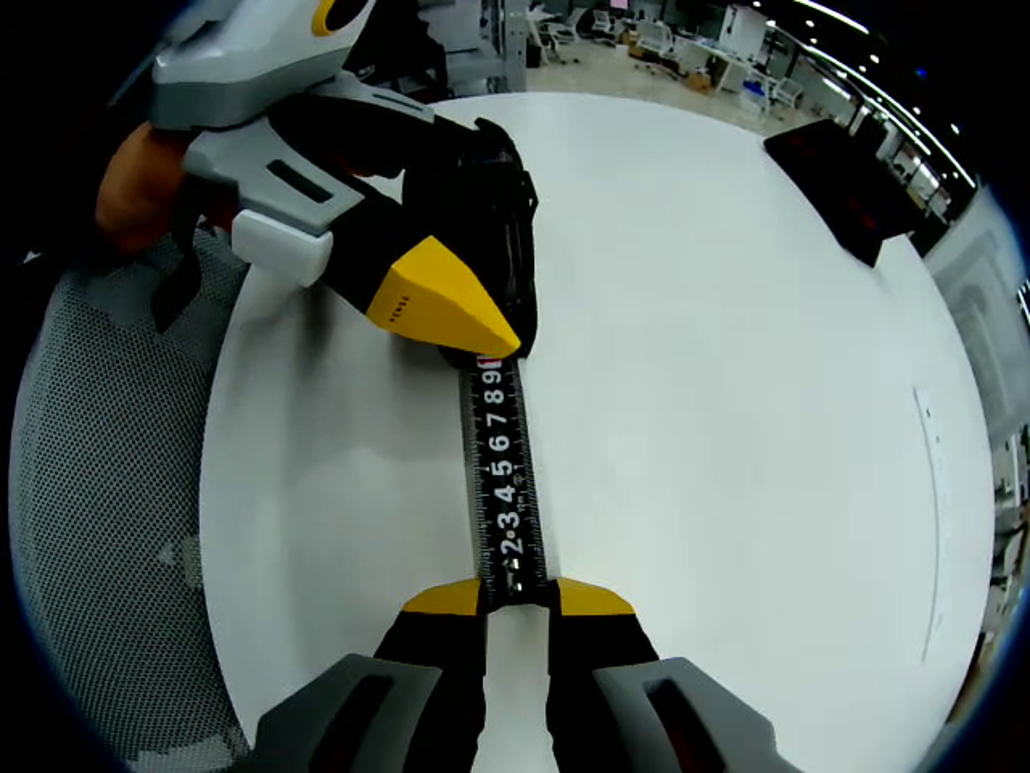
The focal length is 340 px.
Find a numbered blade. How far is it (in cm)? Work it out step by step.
Pixel: (502, 487)
Edge pixels: (470, 486), (533, 479)
Size in the image = sqrt((533 - 470)^2 + (486 - 479)^2) = 63 px
Physical size: about 2.2 cm
Depth = focal length * physical size / size in the image = 340 * 2.2 / 63 = 11.9 cm
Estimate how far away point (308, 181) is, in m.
0.07
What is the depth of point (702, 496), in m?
0.14
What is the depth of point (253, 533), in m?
0.13
